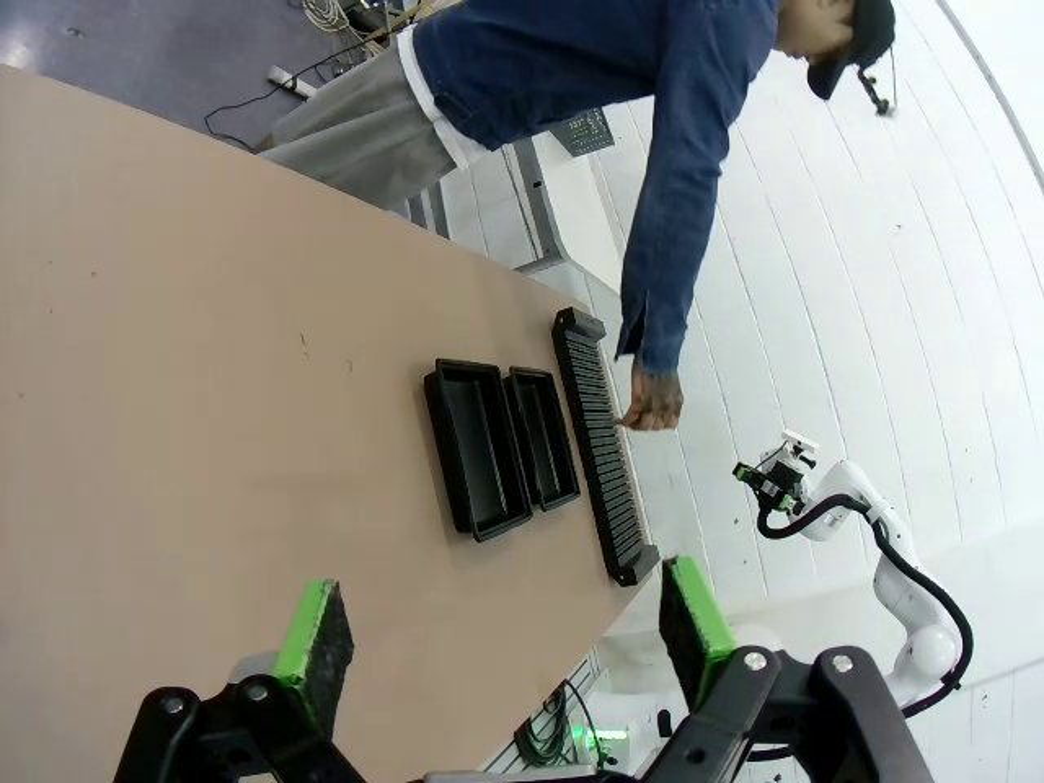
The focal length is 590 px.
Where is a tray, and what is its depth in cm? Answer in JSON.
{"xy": [477, 509], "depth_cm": 62.5}
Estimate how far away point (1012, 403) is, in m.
1.485
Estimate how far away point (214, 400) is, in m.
0.362
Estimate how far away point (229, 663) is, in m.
0.311
